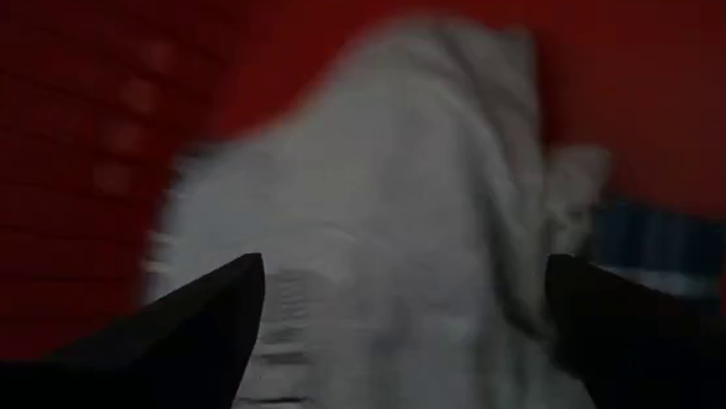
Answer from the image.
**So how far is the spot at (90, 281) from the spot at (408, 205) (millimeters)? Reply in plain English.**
A straight line from the spot at (90, 281) to the spot at (408, 205) would be 289 mm long.

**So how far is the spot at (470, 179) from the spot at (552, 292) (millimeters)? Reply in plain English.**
A straight line from the spot at (470, 179) to the spot at (552, 292) would be 49 mm long.

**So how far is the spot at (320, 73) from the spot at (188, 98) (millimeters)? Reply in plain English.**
A straight line from the spot at (320, 73) to the spot at (188, 98) would be 118 mm long.

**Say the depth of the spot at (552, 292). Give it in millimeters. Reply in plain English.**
The spot at (552, 292) lies at roughly 104 mm from the camera.

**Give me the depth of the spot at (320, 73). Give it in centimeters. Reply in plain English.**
The z-distance from the camera to the spot at (320, 73) is 28.8 cm.

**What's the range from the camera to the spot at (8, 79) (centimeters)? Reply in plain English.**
The range from the camera to the spot at (8, 79) is 25.4 cm.

